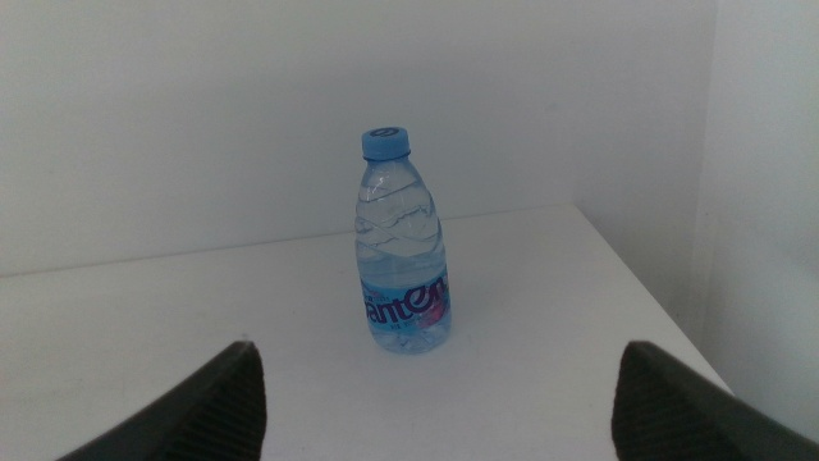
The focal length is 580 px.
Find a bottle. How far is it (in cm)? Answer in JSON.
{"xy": [399, 237], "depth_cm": 39.4}
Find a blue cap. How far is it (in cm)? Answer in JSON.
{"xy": [385, 141], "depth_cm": 37.5}
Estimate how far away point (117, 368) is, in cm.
45.6
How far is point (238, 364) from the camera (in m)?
0.103
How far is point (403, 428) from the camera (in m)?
0.370
